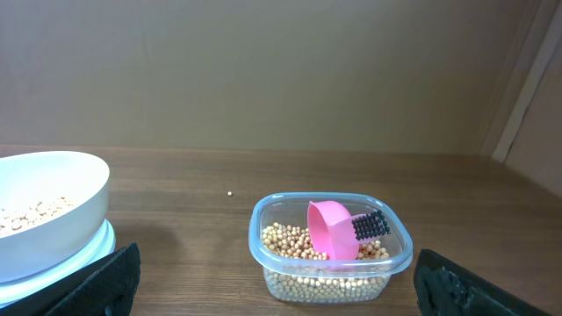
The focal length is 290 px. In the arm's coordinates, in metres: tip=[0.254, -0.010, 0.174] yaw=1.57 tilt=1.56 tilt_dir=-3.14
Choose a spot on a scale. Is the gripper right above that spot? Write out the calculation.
Scale: at (16, 289)
Spot straight below the gripper: below the image
Error right in the image ~ -0.224 m
Error up in the image ~ 0.103 m
Image right, in the arm's axes = (cos(yaw), sin(yaw)) = (cos(1.57), sin(1.57)) = (0.001, 1.000)
Image up, in the arm's axes = (-sin(yaw), cos(yaw)) = (-1.000, 0.001)
Move = error right * image right + error up * image up = -0.224 * (0.001, 1.000) + 0.103 * (-1.000, 0.001) = (-0.103, -0.224) m
New position = tip + move = (0.254, -0.010) + (-0.103, -0.224) = (0.151, -0.234) m
Length of the move = sqrt((-0.103)**2 + (-0.224)**2) = 0.247 m
Lined up (within 0.02 m)? 0.247 >= 0.02, so no
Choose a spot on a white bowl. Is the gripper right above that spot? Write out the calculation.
White bowl: at (47, 175)
Spot straight below the gripper: below the image
Error right in the image ~ -0.280 m
Error up in the image ~ 0.231 m
Image right, in the arm's axes = (cos(yaw), sin(yaw)) = (cos(1.57), sin(1.57)) = (0.001, 1.000)
Image up, in the arm's axes = (-sin(yaw), cos(yaw)) = (-1.000, 0.001)
Move = error right * image right + error up * image up = -0.280 * (0.001, 1.000) + 0.231 * (-1.000, 0.001) = (-0.231, -0.280) m
New position = tip + move = (0.254, -0.010) + (-0.231, -0.280) = (0.023, -0.290) m
Length of the move = sqrt((-0.231)**2 + (-0.280)**2) = 0.363 m
Lined up (within 0.02 m)? 0.363 >= 0.02, so no
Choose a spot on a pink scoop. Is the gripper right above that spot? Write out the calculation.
Pink scoop: at (332, 229)
Spot straight below the gripper: below the image
Error right in the image ~ 0.055 m
Error up in the image ~ 0.143 m
Image right, in the arm's axes = (cos(yaw), sin(yaw)) = (cos(1.57), sin(1.57)) = (0.001, 1.000)
Image up, in the arm's axes = (-sin(yaw), cos(yaw)) = (-1.000, 0.001)
Move = error right * image right + error up * image up = 0.055 * (0.001, 1.000) + 0.143 * (-1.000, 0.001) = (-0.143, 0.055) m
New position = tip + move = (0.254, -0.010) + (-0.143, 0.055) = (0.111, 0.045) m
Length of the move = sqrt((-0.143)**2 + 0.055**2) = 0.153 m
Lined up (within 0.02 m)? 0.153 >= 0.02, so no
